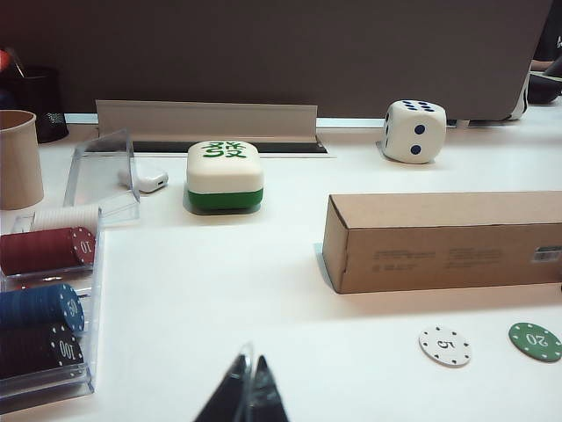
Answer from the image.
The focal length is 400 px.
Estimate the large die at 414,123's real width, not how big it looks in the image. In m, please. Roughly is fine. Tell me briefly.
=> 0.09 metres wide.
